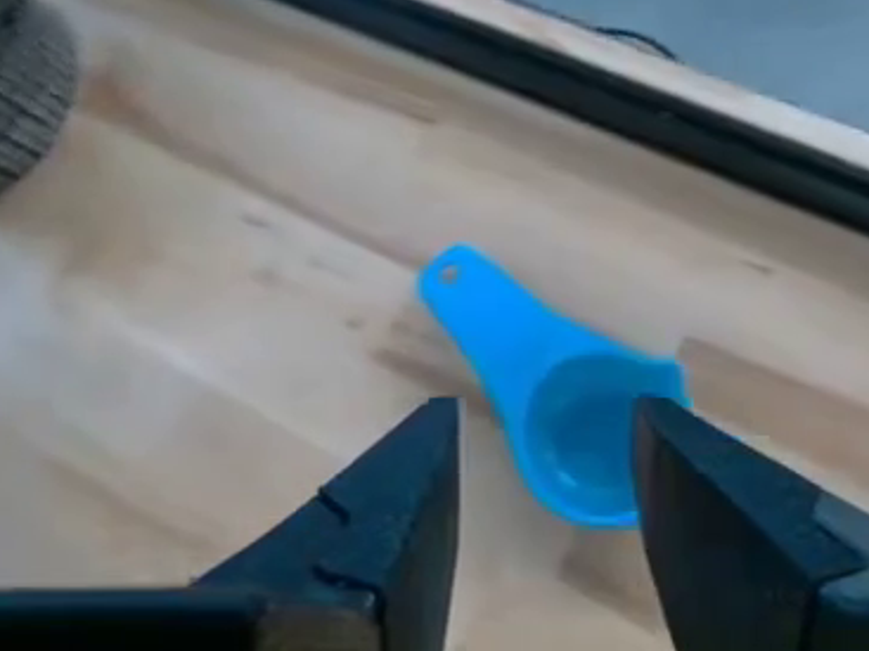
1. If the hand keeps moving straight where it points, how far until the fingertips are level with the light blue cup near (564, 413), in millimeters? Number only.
172
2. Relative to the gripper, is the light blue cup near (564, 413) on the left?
no
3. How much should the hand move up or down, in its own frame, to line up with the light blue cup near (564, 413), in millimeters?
93 down
